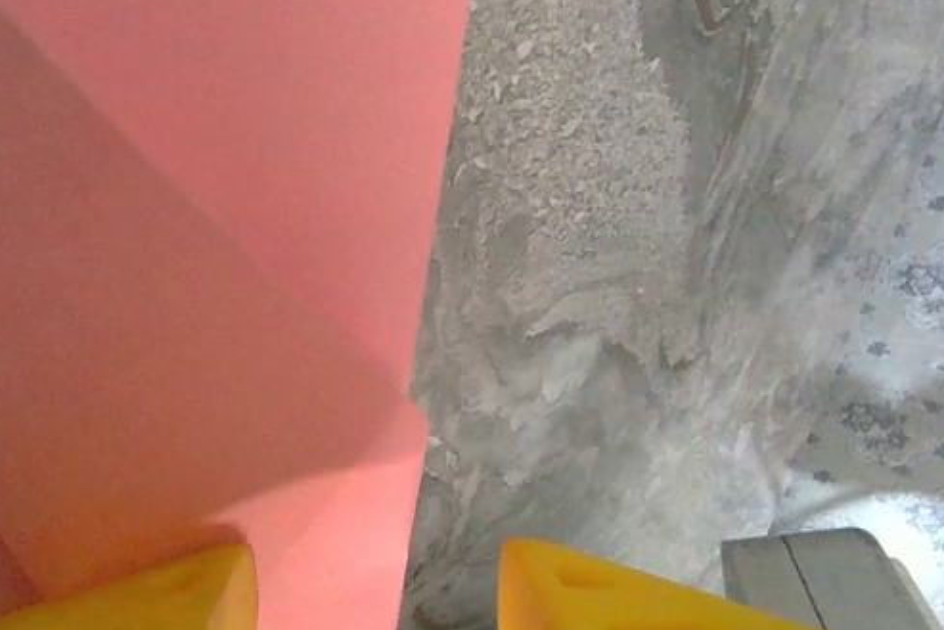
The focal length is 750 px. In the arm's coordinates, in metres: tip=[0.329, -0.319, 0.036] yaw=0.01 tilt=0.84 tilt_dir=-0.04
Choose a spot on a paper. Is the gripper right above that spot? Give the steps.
Paper: pixel (165, 223)
Going straight down, the gripper lands at: (297, 527)
Gap right in the image ≈ -0.013 m
Gap up in the image ≈ 0.048 m
Image right, in the arm's axes = (cos(yaw), sin(yaw)) = (cos(0.01), sin(0.01)) = (1.000, 0.010)
Image up, in the arm's axes = (-sin(yaw), cos(yaw)) = (-0.010, 1.000)
Move = gap right * image right + gap up * image up = -0.013 * (1.000, 0.010) + 0.048 * (-0.010, 1.000) = (-0.013, 0.048) m
Goal = tip + move = (0.329, -0.319) + (-0.013, 0.048) = (0.316, -0.271) m
Length of the move = sqrt((-0.013)^2 + 0.048^2) = 0.050 m
Lined up (within 0.02 m)? 0.050 >= 0.02, so no
